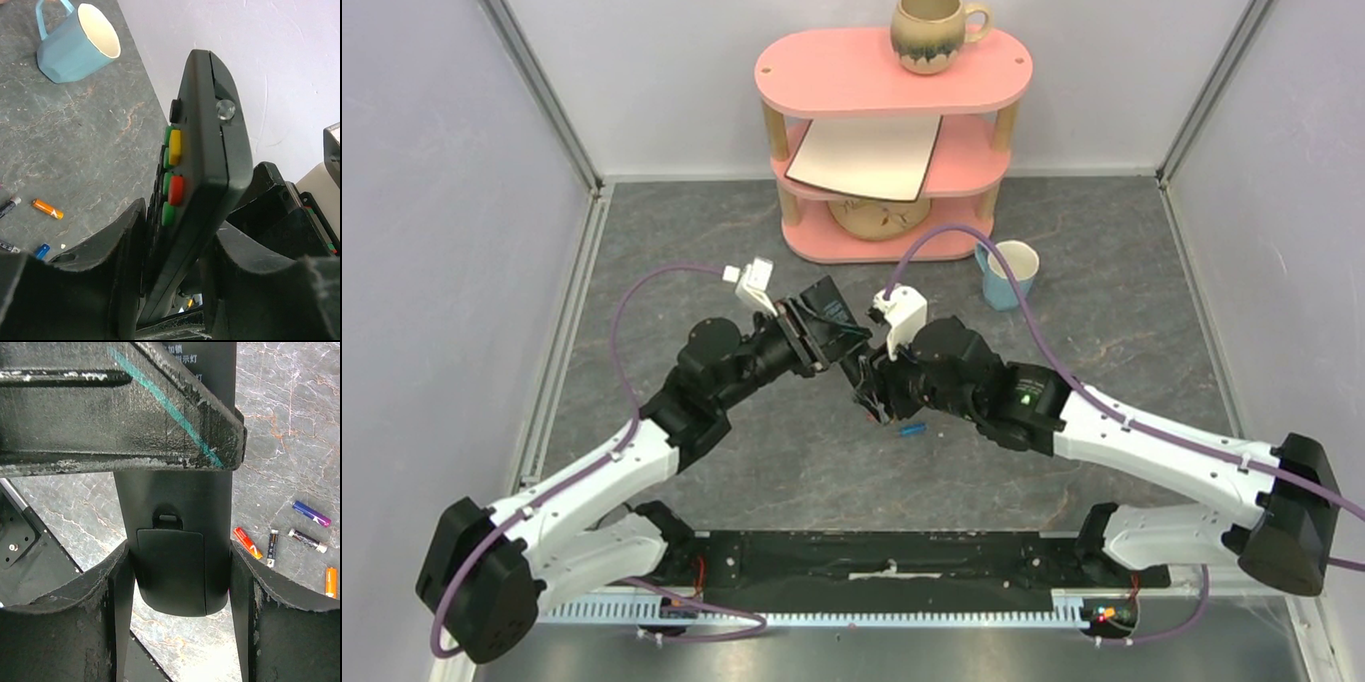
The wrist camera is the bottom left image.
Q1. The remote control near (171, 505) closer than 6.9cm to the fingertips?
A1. yep

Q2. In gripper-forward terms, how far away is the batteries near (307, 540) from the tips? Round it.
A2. The batteries near (307, 540) is 9cm ahead.

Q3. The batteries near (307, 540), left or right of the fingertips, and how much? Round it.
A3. 14cm right.

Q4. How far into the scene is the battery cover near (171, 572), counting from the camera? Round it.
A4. Close to 12cm.

